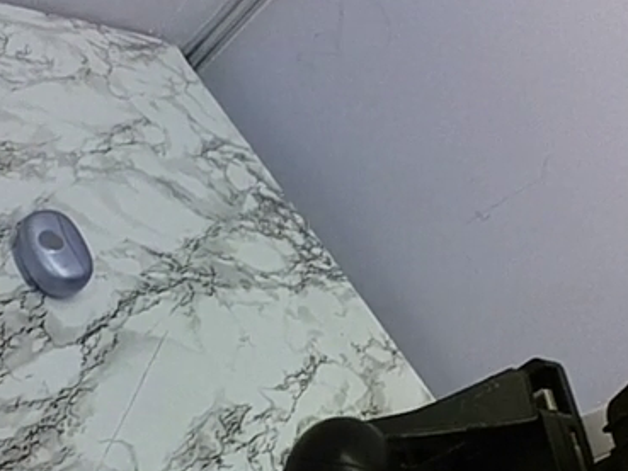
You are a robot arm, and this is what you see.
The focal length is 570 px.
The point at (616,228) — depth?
61.6 cm.

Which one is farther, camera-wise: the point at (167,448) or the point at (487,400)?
The point at (167,448).

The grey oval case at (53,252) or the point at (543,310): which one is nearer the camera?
The grey oval case at (53,252).

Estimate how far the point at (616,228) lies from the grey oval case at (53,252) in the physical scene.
59.1 cm.

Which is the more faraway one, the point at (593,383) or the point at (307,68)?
The point at (307,68).

